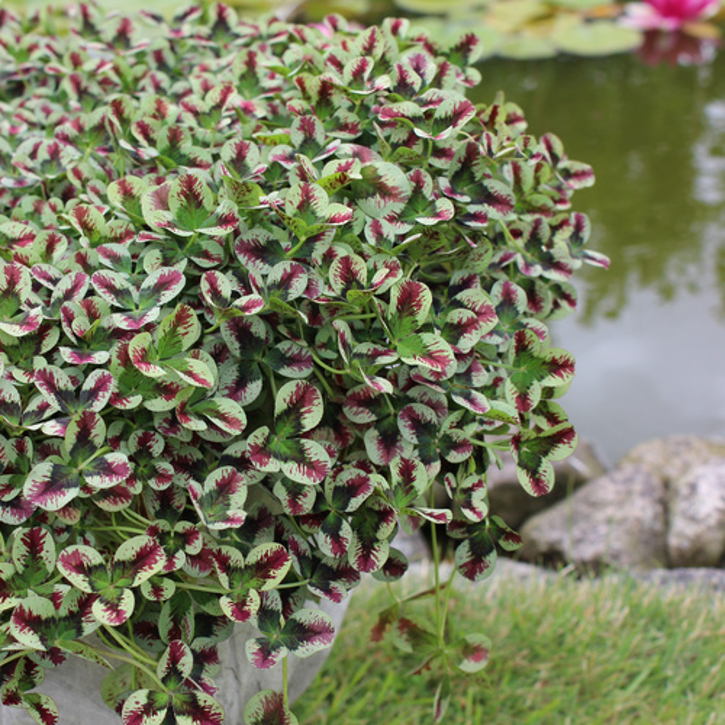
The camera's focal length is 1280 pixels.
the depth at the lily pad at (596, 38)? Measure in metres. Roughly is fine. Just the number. 2.32
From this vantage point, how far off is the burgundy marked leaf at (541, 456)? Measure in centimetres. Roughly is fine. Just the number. 55
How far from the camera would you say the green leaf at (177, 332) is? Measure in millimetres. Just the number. 509
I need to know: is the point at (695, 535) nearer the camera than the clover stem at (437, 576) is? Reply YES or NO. NO
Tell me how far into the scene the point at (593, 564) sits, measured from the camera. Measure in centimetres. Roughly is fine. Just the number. 102
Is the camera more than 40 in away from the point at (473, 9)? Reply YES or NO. YES
